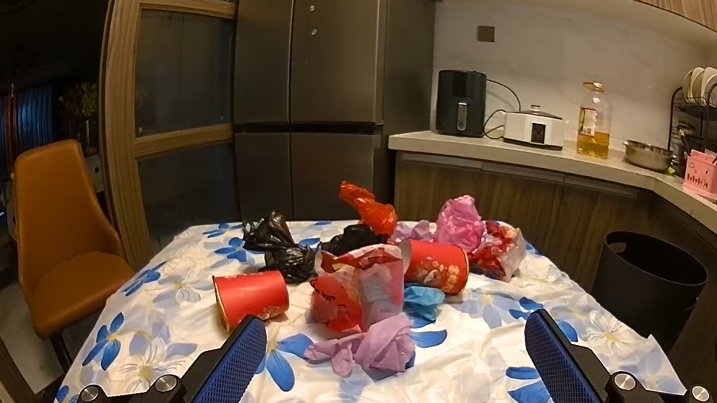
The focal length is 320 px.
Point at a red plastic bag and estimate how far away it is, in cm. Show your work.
Location: (378, 215)
Edges: (340, 191), (394, 226)
Apparent size = √((394 − 340)² + (226 − 191)²) = 64 px
Real size ≈ 10.8 cm
Distance = focal length × real size / apparent size = 320 × 10.8 / 64 = 54.0 cm
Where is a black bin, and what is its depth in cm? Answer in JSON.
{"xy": [648, 281], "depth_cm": 35.6}
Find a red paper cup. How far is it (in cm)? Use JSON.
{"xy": [244, 295], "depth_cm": 31.8}
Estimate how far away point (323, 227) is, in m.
0.666
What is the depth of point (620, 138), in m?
1.273
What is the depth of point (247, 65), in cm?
111.7
